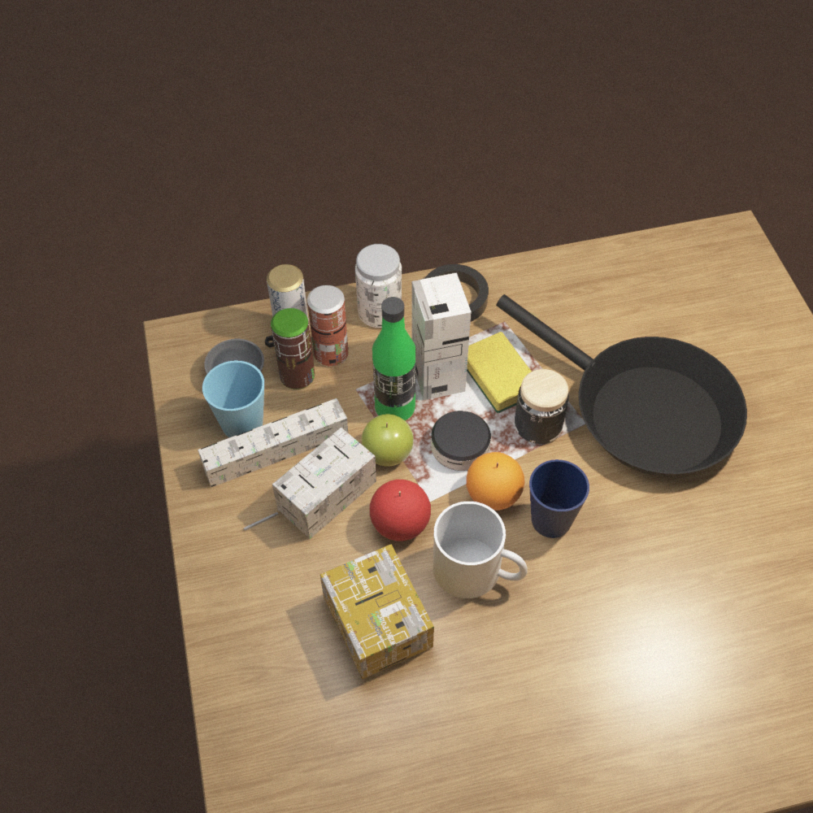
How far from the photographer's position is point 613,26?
135.93 inches

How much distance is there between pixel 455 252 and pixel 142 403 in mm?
928

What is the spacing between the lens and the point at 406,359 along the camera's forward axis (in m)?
1.446

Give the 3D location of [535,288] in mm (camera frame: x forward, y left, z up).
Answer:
(1706, -207, 190)

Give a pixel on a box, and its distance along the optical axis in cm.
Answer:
[440, 335], 146.2 cm

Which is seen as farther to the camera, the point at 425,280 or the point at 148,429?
the point at 148,429

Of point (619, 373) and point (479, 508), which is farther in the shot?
point (619, 373)

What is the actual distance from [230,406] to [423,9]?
2367 mm

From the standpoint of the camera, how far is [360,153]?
3117 mm

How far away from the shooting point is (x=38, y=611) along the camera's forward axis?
230.2 cm

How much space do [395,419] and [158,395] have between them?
373mm

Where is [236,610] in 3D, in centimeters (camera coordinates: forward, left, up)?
(139.3, 22.3, -26.7)

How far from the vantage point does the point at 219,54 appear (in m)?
3.380

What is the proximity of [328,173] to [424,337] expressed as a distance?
1730mm

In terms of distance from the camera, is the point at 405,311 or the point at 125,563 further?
the point at 125,563

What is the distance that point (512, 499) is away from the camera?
143.6 cm

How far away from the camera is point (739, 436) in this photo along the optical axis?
4.897 feet

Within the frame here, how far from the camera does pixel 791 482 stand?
1500 mm

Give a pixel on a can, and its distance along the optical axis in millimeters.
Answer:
(293,348), 1508 millimeters
